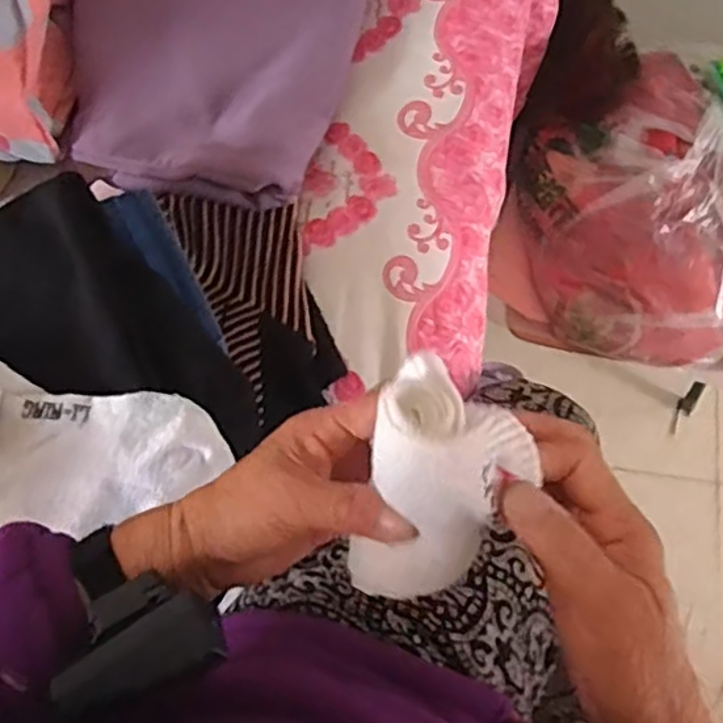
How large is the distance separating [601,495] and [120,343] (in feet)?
1.083

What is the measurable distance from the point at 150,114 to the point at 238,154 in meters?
0.092

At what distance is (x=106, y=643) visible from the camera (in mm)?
344

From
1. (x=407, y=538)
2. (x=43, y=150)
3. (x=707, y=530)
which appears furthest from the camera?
(x=707, y=530)

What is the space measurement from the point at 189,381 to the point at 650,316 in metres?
0.541

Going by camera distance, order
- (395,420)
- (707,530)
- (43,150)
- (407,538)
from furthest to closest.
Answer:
(707,530) → (43,150) → (407,538) → (395,420)

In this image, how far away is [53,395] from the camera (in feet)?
1.653

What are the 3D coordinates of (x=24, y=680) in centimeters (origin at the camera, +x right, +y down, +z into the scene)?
(-14.2, 13.1, 33.9)

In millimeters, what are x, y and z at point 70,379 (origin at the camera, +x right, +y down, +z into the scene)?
(-193, 9, 504)

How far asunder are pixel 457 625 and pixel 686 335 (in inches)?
18.96

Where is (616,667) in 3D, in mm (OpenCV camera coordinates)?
(99, 116, 307)

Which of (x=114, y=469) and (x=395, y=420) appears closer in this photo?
(x=395, y=420)

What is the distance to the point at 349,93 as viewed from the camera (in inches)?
26.34

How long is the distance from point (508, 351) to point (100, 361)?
35.20 inches

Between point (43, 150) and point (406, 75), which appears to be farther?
point (406, 75)

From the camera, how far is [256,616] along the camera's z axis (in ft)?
1.663

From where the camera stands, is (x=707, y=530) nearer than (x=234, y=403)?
No

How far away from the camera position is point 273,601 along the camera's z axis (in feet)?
1.721

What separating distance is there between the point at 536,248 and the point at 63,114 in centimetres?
53.0

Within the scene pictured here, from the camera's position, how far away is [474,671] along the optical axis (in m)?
0.512

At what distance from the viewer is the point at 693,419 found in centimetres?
126.7

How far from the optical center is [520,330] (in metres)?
0.892

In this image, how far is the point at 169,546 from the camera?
0.369 metres
